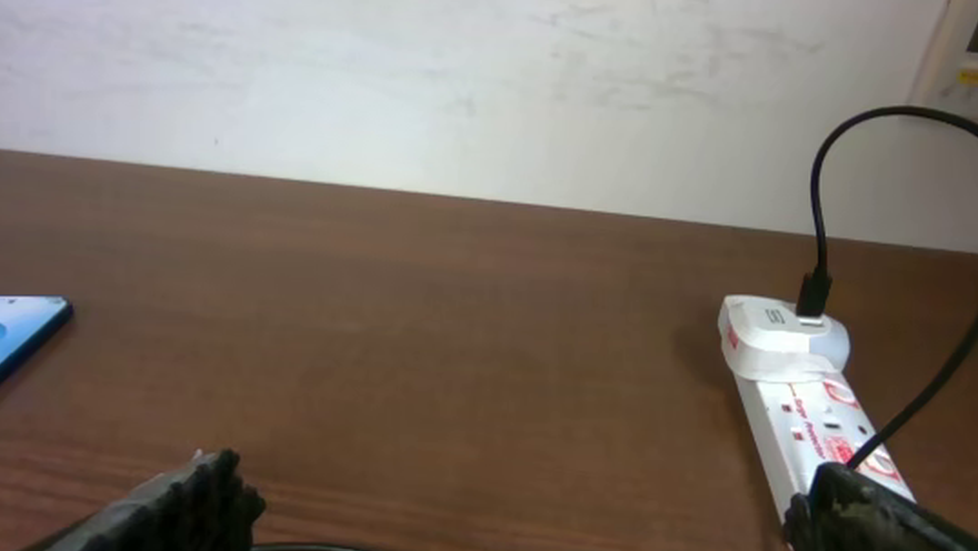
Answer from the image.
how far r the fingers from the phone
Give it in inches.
16.9 in
